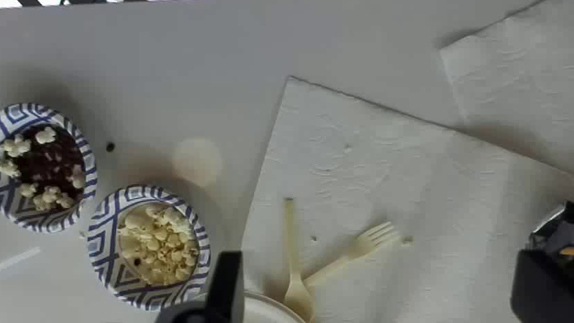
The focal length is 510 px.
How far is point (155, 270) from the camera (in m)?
0.610
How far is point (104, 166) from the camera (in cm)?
59.8
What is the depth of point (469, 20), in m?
0.481
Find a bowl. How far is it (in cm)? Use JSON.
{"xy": [23, 116], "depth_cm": 57.7}
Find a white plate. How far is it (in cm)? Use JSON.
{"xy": [271, 322], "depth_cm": 59.5}
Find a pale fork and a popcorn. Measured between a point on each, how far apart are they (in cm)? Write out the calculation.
Pale fork: pixel (381, 234), depth ~ 54.6 cm
Popcorn: pixel (45, 136), depth ~ 59.2 cm
Gap across the image ~ 40.2 cm
Depth gap = 59.2 - 54.6 = 4.6 cm
Distance = sqrt(gap across the image**2 + depth gap**2) = sqrt(40.2**2 + 4.6**2) = 40.5 cm
